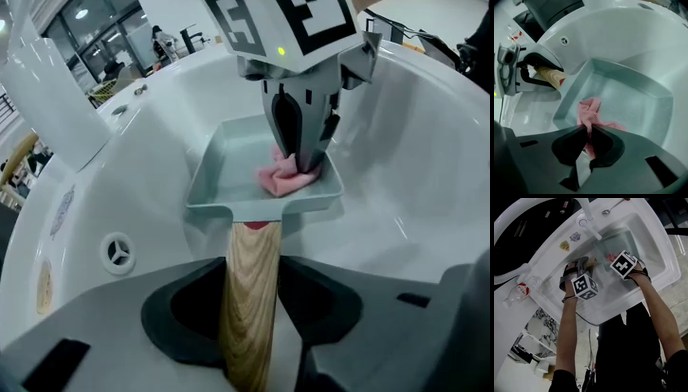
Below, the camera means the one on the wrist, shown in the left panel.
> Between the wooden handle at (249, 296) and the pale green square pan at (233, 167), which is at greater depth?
The pale green square pan
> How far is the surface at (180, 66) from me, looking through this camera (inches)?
8.0 inches
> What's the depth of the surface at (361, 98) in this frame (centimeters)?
14.5 centimeters
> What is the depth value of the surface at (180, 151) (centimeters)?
18.9 centimeters
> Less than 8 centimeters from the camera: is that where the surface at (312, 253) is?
No
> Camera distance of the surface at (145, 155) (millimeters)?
126 millimeters
